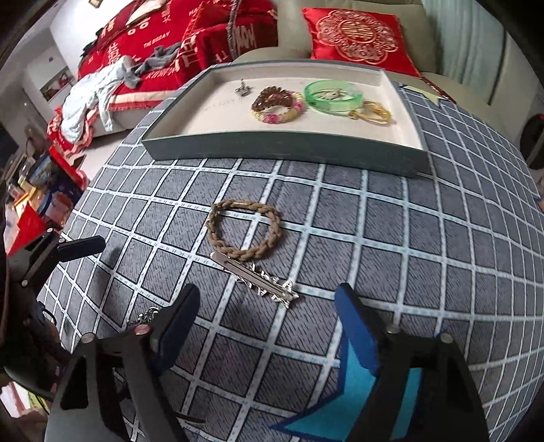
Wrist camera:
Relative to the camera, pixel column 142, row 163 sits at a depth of 22.8 centimeters.
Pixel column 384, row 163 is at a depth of 15.3 centimeters.
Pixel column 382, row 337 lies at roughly 6.4 centimeters from the camera.
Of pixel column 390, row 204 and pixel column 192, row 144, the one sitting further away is pixel column 192, row 144.
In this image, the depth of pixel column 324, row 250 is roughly 14.2 centimeters.
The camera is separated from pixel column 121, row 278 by 15.6 centimeters.
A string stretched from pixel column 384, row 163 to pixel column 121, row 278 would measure 25.7 centimeters.
